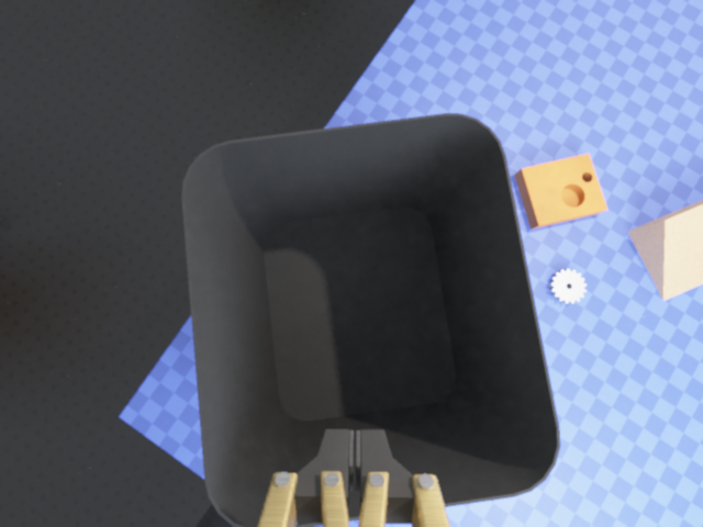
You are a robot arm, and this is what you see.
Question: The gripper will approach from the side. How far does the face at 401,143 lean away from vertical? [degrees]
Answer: 0

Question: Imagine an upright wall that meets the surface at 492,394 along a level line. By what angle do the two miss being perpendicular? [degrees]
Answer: 90

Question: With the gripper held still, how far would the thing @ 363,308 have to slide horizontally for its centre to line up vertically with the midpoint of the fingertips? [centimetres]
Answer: 5.0

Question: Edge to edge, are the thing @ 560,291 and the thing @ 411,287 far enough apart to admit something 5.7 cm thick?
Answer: Yes

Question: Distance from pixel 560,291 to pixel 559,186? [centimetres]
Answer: 11.9

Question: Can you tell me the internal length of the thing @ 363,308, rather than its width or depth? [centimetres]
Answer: 22.3

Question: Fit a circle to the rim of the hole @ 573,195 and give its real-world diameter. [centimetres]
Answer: 2.7

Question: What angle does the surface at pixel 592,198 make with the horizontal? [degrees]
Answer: 0

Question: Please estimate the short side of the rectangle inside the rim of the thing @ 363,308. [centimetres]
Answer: 19.6

